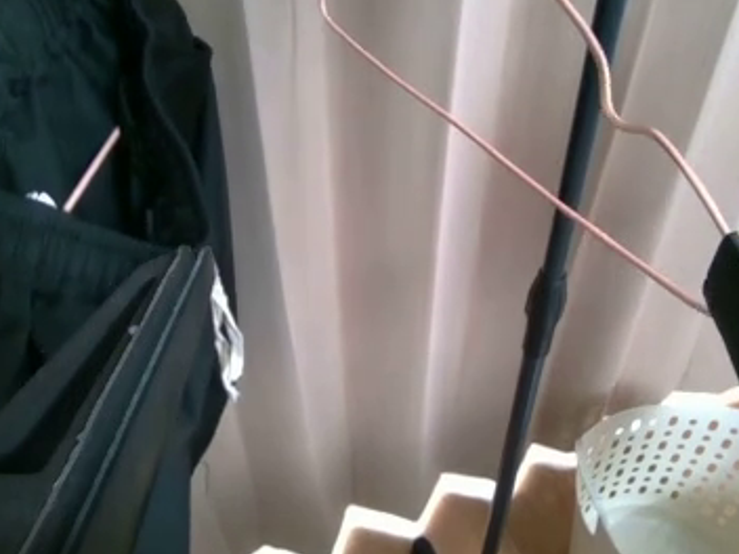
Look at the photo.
### How much more remote from the camera is the surface at column 567, row 531 than the surface at column 653, row 181?
[A] 12.8 inches [B] 4.1 inches [C] 22.5 inches [D] 7.3 inches
[A] 12.8 inches

### How much more remote from the camera is the surface at column 580, row 355 than the surface at column 332, row 202?
[A] 30.7 inches [B] 15.2 inches [C] 7.5 inches
[B] 15.2 inches

### How much more remote from the camera is the surface at column 360, row 529 than the surface at column 456, row 103?
[A] 13.1 inches [B] 39.7 inches [C] 69.1 inches [D] 22.8 inches
[D] 22.8 inches

### how far is the surface at column 567, row 531 from the surface at column 412, row 143 in real life
[A] 34.8 inches [B] 60.3 inches
[A] 34.8 inches

